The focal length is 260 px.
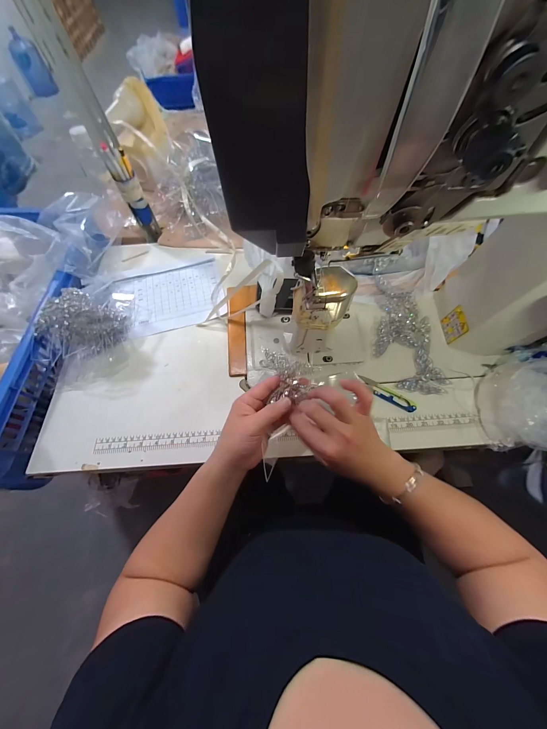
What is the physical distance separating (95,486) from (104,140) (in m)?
0.968

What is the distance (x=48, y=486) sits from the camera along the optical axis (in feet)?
3.367

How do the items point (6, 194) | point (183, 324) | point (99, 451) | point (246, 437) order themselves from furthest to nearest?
point (6, 194) > point (183, 324) > point (99, 451) > point (246, 437)

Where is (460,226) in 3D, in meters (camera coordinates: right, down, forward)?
(0.158, -0.116, 0.223)

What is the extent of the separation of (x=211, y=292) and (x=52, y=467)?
415 mm

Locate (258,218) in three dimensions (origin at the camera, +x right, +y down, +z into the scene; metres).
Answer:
(-0.011, -0.106, 0.193)

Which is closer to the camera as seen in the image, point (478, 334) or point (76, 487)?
point (478, 334)

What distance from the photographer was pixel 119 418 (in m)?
0.450

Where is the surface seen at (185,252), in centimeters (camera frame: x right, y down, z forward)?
(-21.2, -27.2, 64.0)

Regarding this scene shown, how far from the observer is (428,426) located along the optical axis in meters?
0.427

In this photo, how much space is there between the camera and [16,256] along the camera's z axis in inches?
23.04

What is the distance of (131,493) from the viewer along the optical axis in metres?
0.951

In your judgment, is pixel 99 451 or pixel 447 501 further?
pixel 99 451

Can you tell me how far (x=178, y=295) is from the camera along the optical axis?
573mm

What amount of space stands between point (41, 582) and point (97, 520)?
0.291 m

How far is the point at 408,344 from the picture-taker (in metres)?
0.479

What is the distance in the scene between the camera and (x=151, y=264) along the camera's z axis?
0.626 metres

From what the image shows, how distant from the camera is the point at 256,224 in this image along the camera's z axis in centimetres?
19.7

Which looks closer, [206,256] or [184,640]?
[184,640]

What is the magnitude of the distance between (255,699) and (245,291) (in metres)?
0.520

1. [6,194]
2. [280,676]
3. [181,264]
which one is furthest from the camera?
[6,194]

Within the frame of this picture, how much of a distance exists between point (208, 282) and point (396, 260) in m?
0.395

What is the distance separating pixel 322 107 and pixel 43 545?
1.511m
